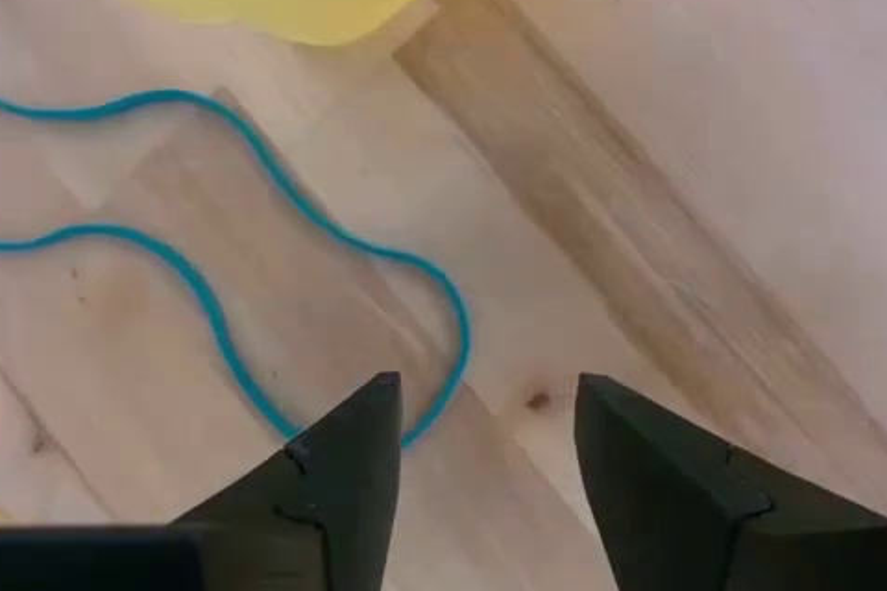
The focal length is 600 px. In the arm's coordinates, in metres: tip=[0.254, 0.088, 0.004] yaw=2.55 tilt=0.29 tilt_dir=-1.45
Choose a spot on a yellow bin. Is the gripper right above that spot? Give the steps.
Yellow bin: at (320, 8)
Where the gripper would land: (508, 380)
Gap right in the picture ~ -0.038 m
Gap up in the picture ~ 0.074 m
Picture right, in the arm's axes = (cos(yaw), sin(yaw)) = (cos(2.55), sin(2.55)) = (-0.830, 0.558)
Picture up, in the arm's axes = (-sin(yaw), cos(yaw)) = (-0.558, -0.830)
Move = gap right * picture right + gap up * picture up = -0.038 * (-0.830, 0.558) + 0.074 * (-0.558, -0.830) = (-0.010, -0.083) m
Goal = tip + move = (0.254, 0.088) + (-0.010, -0.083) = (0.244, 0.005) m
Distance to move = sqrt((-0.010)**2 + (-0.083)**2) = 0.084 m
Lined up (within 0.02 m)? 0.084 >= 0.02, so no
